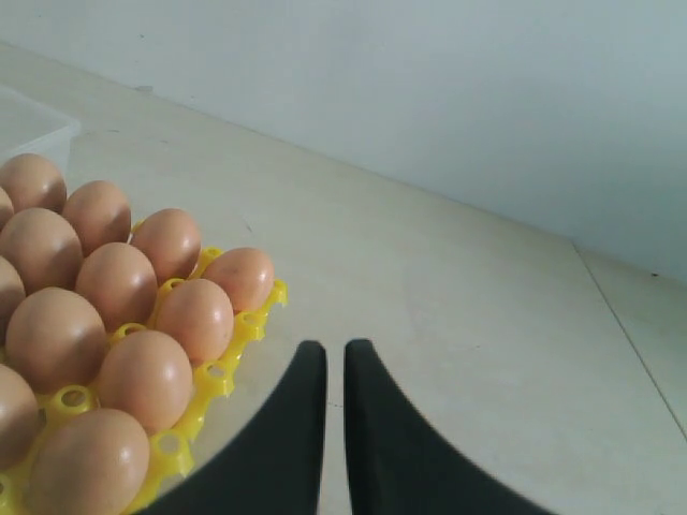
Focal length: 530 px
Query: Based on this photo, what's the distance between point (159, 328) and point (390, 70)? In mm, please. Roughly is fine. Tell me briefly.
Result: Measured in 3D, the distance from point (159, 328) to point (390, 70) is 433 millimetres.
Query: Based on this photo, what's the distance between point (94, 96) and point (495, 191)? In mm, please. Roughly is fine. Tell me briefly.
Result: Measured in 3D, the distance from point (94, 96) to point (495, 191) is 498 millimetres.
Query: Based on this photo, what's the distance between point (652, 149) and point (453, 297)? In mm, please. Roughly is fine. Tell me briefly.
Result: Measured in 3D, the distance from point (652, 149) to point (453, 297) is 335 millimetres.
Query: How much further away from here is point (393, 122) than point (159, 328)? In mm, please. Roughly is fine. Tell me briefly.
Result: The range offset of point (393, 122) beyond point (159, 328) is 354 millimetres.
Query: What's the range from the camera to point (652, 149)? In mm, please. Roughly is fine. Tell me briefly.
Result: Along the camera's viewing axis, point (652, 149) is 641 millimetres out.
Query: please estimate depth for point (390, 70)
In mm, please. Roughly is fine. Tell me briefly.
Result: The range from the camera to point (390, 70) is 618 millimetres.
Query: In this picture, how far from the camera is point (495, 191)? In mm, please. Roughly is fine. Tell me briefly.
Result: From where the picture was taken, point (495, 191) is about 691 millimetres away.
